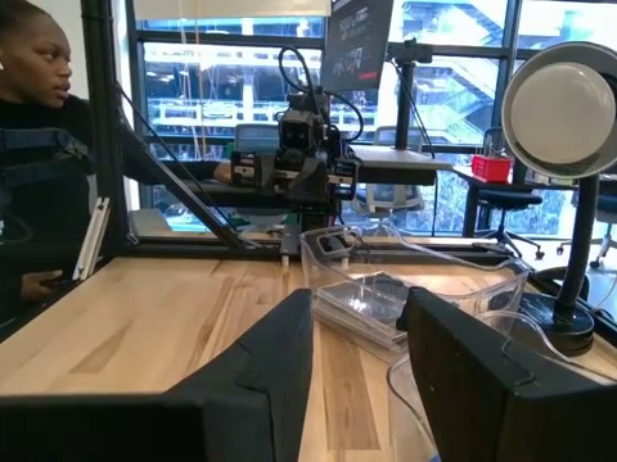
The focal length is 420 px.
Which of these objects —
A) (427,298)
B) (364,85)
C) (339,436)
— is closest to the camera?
(427,298)

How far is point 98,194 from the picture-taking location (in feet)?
2.414

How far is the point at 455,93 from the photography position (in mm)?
3575

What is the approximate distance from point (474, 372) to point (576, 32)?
14.303 ft

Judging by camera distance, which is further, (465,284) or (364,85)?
(364,85)

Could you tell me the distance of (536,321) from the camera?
0.492 m

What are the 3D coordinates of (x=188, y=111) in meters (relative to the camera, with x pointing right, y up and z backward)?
(-1.009, 1.014, -3.537)

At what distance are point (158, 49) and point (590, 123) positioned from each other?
370.4cm

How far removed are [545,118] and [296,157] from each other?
0.312 m

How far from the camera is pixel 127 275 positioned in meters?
0.683

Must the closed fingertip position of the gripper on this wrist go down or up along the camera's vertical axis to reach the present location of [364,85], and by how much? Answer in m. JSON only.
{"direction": "up", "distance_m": 0.430}

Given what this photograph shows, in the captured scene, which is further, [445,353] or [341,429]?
[341,429]

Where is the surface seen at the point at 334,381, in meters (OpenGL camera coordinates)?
(0.028, -0.156, -0.427)

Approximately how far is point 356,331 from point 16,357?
14.87 inches

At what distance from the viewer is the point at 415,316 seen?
0.304 ft

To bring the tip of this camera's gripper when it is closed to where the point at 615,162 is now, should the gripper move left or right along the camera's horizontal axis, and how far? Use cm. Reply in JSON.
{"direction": "right", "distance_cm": 26.4}

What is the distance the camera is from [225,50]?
3447mm

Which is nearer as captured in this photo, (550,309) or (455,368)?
(455,368)

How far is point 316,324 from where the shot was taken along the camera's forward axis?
0.547 metres

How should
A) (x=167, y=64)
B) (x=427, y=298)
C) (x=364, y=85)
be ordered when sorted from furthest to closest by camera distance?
(x=167, y=64), (x=364, y=85), (x=427, y=298)

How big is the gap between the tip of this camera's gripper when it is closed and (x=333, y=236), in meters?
0.661

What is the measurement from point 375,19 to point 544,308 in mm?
921

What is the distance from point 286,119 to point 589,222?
0.411 meters

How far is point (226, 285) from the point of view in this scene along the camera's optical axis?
66.1cm

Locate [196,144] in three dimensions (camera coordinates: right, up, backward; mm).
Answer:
(-958, 743, -3595)

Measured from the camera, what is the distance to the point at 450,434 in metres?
0.076

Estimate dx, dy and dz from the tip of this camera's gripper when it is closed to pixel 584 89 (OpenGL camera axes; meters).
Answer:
(0.234, 0.147, -0.254)
